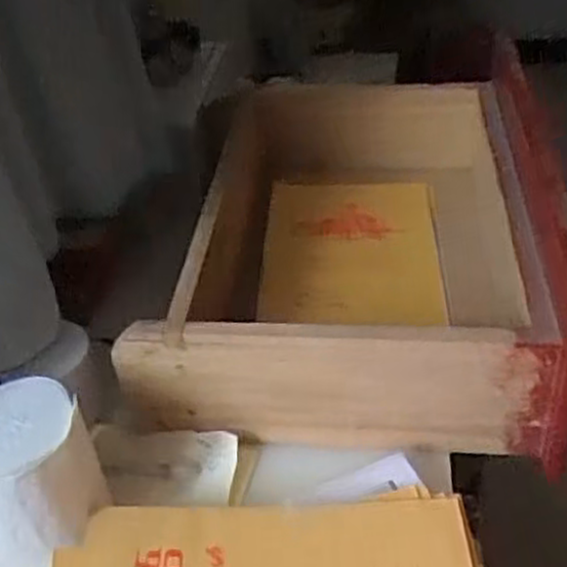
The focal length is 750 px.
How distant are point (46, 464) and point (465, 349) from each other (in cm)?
29.7

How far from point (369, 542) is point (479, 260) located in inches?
16.26

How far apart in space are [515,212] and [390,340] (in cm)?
17.8

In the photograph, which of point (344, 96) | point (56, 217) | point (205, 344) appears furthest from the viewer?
point (344, 96)

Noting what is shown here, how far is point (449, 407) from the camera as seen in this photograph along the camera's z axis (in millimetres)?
583

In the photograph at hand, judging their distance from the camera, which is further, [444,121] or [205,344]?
[444,121]

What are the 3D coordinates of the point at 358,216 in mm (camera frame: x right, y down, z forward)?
(84, -76, 848)

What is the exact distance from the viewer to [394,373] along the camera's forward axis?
1.865 feet

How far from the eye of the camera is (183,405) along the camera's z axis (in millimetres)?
612

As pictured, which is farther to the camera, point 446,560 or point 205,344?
point 205,344

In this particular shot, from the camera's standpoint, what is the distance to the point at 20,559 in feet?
1.750

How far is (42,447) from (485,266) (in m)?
0.533

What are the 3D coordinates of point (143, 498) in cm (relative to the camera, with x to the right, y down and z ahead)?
(-11.0, 16.9, 60.0)

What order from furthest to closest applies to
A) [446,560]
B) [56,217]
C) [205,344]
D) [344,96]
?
[344,96] → [56,217] → [205,344] → [446,560]

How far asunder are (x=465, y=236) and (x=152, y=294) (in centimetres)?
35.4

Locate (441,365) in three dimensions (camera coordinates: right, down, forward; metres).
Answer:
(0.115, 0.059, 0.558)

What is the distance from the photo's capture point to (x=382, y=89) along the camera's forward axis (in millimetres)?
892

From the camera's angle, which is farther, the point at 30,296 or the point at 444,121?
the point at 444,121

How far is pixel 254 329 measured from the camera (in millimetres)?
563

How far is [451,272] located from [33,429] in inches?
19.68

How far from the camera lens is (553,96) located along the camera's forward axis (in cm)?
76.0

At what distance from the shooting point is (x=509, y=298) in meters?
0.813

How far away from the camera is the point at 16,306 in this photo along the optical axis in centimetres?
59.9
